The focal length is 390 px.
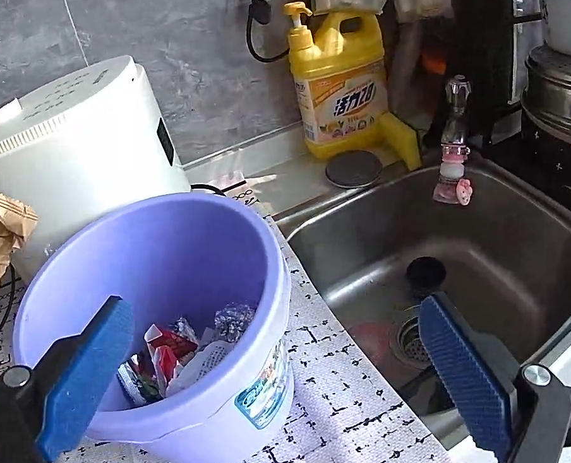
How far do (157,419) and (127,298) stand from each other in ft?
0.62

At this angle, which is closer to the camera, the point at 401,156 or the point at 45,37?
the point at 45,37

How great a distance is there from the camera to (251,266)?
0.29 meters

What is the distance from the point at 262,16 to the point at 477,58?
330 mm

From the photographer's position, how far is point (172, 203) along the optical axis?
11.85 inches

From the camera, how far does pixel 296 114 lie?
60.4 centimetres

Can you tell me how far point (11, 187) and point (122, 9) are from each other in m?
0.29

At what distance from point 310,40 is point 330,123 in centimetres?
12.6

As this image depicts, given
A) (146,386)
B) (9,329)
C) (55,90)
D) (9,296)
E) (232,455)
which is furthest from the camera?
(9,296)

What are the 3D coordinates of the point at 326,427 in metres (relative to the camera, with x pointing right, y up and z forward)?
(0.035, -0.164, 0.292)

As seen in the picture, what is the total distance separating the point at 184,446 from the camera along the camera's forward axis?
0.715ft

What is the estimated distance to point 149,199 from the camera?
0.30 metres

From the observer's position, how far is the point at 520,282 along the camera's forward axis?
1.632 feet

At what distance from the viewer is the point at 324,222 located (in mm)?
523

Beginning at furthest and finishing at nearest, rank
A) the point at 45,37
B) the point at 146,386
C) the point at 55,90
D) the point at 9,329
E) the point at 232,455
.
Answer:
the point at 9,329 > the point at 45,37 > the point at 55,90 > the point at 146,386 > the point at 232,455

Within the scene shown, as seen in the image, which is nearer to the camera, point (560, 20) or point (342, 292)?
point (560, 20)

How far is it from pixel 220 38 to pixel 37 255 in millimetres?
372

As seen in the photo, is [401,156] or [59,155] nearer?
[59,155]

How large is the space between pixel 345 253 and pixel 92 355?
1.611 feet

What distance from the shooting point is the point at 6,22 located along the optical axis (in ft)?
1.15

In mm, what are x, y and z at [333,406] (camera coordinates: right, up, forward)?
(41, -151, 308)

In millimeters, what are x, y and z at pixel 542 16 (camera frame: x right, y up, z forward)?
(360, 283, 387)

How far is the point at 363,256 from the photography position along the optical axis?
58.2 centimetres
